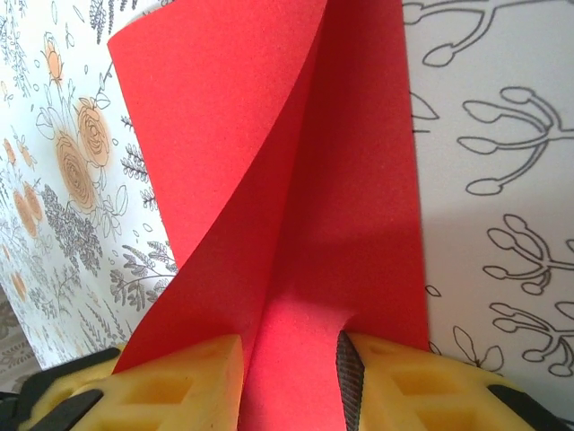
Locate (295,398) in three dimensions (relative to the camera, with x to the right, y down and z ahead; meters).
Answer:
(0.002, 0.060, 0.113)

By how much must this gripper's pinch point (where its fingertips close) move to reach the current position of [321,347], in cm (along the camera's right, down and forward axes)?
(0.8, 0.1, 0.4)

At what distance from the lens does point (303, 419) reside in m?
0.115

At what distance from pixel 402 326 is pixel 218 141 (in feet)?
0.225

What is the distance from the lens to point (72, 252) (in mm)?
230

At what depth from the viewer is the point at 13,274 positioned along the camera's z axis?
420 mm

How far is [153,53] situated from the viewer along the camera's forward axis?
0.346ft

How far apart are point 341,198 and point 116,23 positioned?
98 millimetres

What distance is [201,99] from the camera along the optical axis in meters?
0.099

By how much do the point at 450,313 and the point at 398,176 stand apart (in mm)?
30

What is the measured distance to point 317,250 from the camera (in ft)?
0.285

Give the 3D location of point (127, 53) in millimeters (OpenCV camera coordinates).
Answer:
(-53, -53, 114)

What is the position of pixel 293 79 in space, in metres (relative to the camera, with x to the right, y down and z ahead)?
(0.001, -0.030, 0.078)

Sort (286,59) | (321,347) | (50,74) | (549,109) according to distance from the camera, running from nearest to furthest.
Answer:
1. (549,109)
2. (286,59)
3. (321,347)
4. (50,74)

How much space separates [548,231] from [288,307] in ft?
0.218

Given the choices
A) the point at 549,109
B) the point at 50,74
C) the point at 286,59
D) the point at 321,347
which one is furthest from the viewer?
the point at 50,74

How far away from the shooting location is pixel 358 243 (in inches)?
3.10

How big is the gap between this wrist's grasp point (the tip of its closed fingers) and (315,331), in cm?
0.8

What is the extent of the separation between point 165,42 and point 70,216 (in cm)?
15.4

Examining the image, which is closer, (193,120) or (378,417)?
(378,417)

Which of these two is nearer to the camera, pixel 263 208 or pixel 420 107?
pixel 420 107

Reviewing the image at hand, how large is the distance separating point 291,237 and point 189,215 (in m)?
0.047

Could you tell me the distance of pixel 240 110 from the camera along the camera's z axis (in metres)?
0.091

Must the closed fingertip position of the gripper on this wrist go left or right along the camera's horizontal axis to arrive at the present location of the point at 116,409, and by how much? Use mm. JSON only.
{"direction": "left", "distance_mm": 30}

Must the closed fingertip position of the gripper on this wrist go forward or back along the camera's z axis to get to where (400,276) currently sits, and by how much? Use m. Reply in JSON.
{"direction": "back", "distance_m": 0.019}

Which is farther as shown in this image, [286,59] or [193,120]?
[193,120]

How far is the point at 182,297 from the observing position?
7.6 centimetres
